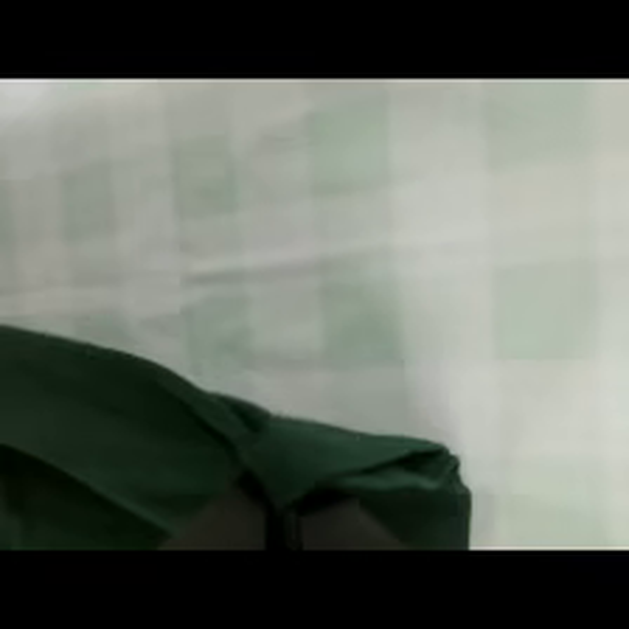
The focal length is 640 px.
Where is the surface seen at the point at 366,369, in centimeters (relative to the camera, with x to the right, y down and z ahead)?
(4.5, 0.9, 30.8)

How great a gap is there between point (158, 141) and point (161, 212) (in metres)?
0.037

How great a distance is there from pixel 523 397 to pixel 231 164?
178 mm

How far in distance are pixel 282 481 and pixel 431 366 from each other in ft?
0.454

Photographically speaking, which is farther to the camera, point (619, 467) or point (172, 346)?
point (172, 346)

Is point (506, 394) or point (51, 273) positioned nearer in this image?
point (506, 394)

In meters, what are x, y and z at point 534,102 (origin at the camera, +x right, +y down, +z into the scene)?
(0.105, -0.100, 0.260)

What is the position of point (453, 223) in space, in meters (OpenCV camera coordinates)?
(0.078, -0.055, 0.279)

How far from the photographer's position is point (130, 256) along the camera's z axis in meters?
0.360

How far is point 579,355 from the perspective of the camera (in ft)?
0.862

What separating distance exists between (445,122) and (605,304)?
0.101 metres

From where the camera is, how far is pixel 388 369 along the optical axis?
0.303m

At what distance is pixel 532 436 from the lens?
274mm

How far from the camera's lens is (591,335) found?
260 millimetres

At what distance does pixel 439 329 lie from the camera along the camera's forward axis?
0.288m

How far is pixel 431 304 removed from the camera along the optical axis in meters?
0.289

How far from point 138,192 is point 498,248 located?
191mm

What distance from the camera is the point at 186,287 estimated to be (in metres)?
0.346

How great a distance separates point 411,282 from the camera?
29.2cm

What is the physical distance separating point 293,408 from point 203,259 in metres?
0.091
